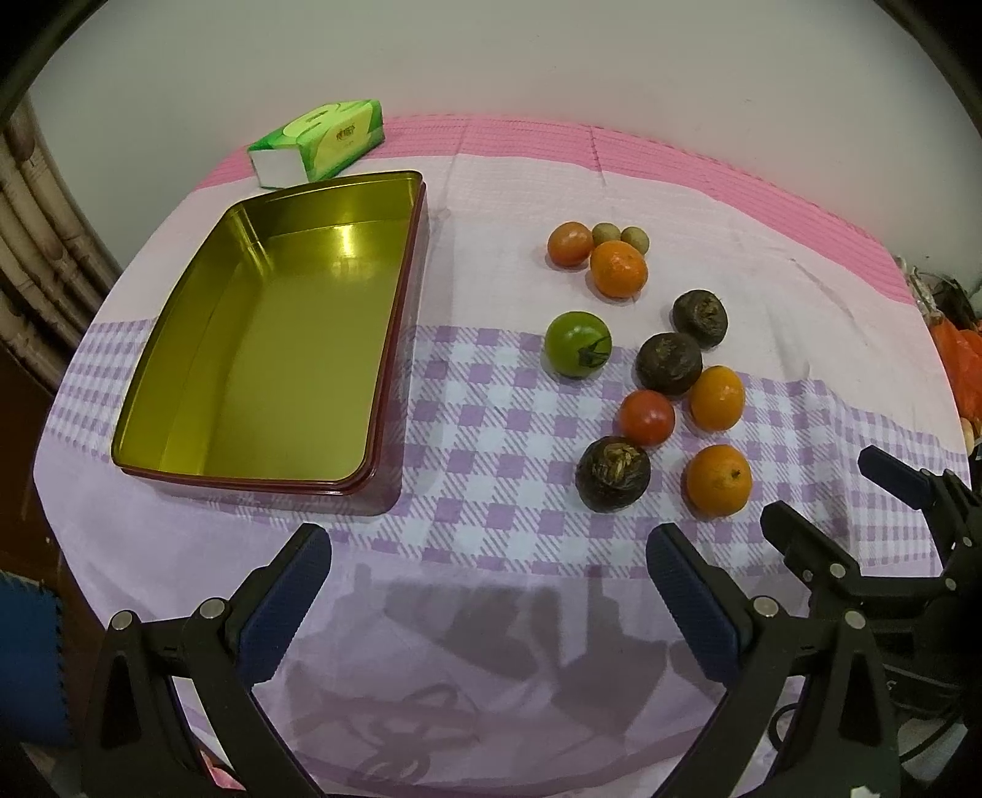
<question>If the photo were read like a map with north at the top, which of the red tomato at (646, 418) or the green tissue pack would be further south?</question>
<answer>the red tomato</answer>
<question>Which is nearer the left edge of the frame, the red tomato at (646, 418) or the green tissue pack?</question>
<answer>the green tissue pack</answer>
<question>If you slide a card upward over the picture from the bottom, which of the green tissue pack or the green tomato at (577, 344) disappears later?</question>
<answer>the green tissue pack</answer>
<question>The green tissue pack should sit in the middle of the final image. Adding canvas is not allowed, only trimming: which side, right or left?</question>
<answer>right</answer>
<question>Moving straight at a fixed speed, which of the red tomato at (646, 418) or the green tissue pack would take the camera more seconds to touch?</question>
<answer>the green tissue pack</answer>
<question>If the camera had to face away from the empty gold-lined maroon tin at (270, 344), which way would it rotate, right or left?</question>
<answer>right</answer>
